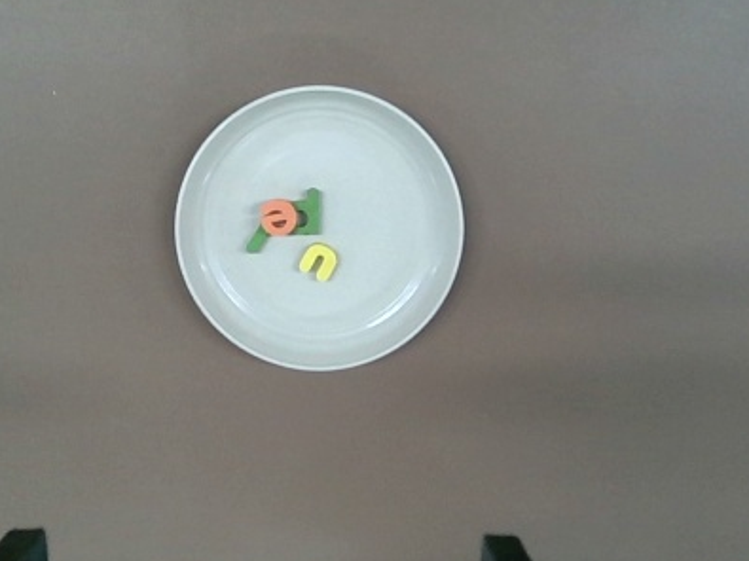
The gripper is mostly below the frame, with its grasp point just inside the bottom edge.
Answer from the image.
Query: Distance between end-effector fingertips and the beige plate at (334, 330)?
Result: approx. 37.7 cm
